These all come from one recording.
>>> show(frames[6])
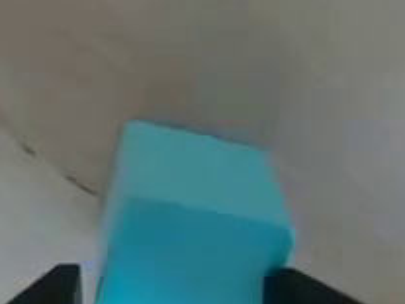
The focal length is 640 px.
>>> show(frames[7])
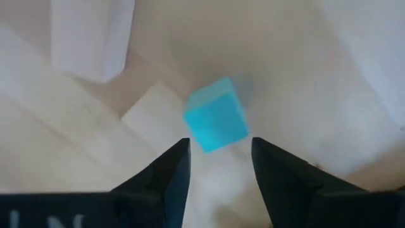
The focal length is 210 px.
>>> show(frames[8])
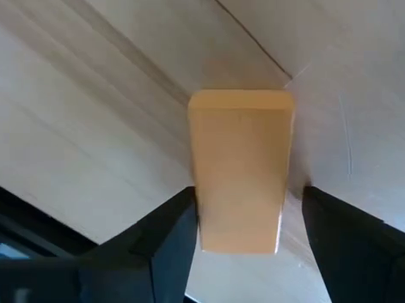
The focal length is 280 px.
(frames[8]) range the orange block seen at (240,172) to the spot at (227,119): 1.9 cm
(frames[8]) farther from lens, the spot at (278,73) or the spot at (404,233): the spot at (278,73)
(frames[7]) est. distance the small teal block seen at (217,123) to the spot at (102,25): 7.4 cm
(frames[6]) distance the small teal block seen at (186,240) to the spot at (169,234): 0.3 cm
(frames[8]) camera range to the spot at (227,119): 8.3 cm
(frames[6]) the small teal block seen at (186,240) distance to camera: 10.3 cm
